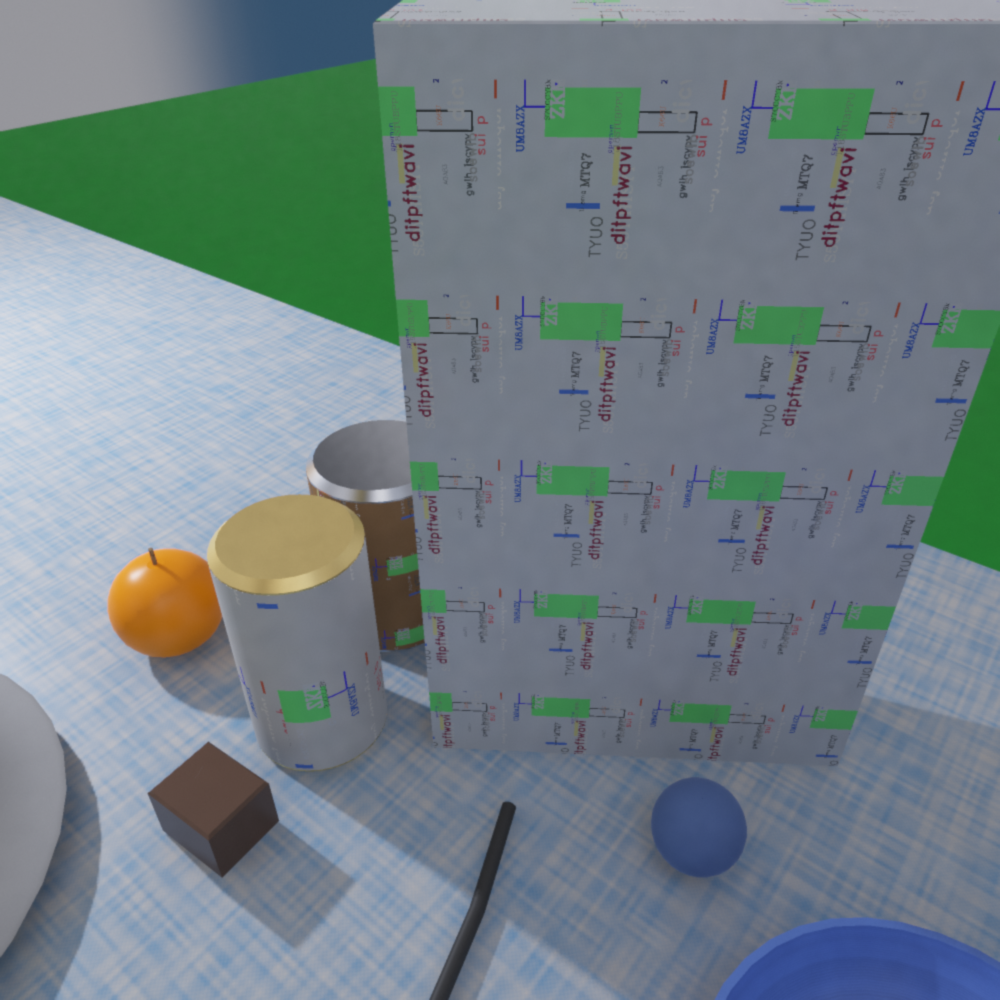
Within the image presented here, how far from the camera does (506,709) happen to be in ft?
1.307

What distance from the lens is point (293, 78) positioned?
16.932ft

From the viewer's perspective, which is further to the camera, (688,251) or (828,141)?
(688,251)

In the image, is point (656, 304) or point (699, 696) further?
point (699, 696)

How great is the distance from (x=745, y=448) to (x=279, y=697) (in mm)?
224

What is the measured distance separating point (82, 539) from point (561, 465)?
0.382 meters

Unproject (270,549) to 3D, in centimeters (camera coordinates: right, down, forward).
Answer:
(-9.5, 2.1, 35.2)

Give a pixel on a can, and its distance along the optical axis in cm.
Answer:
(302, 628), 35.0 cm

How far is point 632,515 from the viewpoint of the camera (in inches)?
12.87

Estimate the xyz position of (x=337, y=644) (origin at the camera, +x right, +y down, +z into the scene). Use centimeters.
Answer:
(-7.0, 6.2, 36.4)

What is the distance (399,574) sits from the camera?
435 mm

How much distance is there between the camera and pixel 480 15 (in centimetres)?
24.0

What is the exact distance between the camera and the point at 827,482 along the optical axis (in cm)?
31.2

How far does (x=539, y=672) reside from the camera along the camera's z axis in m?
0.382

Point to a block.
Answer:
(214, 808)

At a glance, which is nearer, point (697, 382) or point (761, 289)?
point (761, 289)

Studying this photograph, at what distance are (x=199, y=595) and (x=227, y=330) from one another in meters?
0.434

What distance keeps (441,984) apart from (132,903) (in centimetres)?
13.7

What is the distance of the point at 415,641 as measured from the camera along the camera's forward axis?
0.466m
